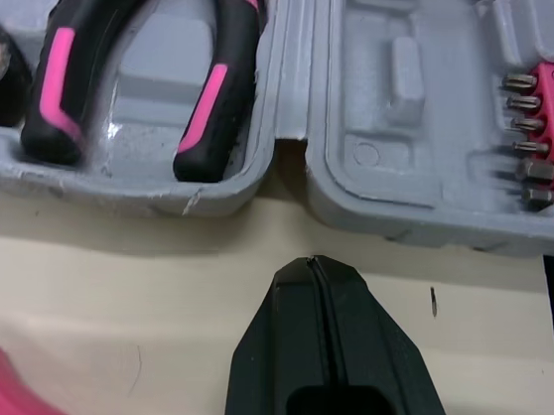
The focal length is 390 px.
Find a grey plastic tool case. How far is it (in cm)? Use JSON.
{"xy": [386, 80], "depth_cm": 11.5}
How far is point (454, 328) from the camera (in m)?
0.099
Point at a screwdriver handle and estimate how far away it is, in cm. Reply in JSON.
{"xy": [225, 99], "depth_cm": 9.9}
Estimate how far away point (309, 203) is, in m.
0.105
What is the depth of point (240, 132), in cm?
10.3
